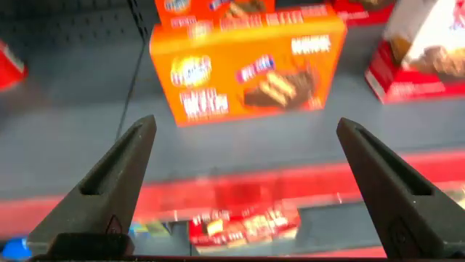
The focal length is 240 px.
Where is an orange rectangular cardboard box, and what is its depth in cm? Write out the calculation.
Location: (248, 68)
Endpoints: (159, 78), (339, 54)
Apparent span = √((339 - 159)² + (78 - 54)²) = 182 px
True span ≈ 18.8 cm
Depth = focal length × true span / apparent span = 240 × 18.8 / 182 = 24.8 cm
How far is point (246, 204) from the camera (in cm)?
27.0
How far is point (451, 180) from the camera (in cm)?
23.6
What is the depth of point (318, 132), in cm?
27.5
